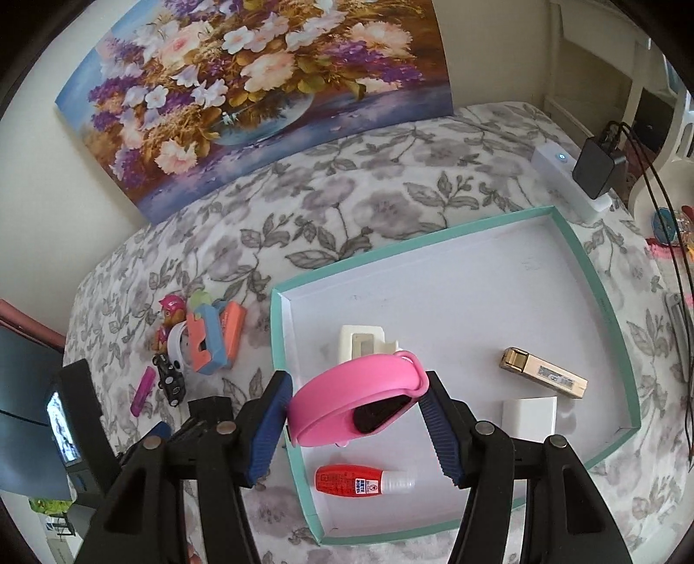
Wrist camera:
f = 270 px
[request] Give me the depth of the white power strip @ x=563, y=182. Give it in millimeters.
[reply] ~215 mm
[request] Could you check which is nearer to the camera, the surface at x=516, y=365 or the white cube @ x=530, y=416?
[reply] The white cube @ x=530, y=416
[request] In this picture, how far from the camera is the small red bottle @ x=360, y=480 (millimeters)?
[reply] ~168 mm
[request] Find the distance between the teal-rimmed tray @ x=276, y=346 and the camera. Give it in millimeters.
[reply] ~220 mm
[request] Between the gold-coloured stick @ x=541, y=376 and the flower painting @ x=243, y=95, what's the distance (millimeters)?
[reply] ~469 mm
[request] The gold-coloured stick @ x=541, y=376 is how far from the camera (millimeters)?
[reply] ~159 mm
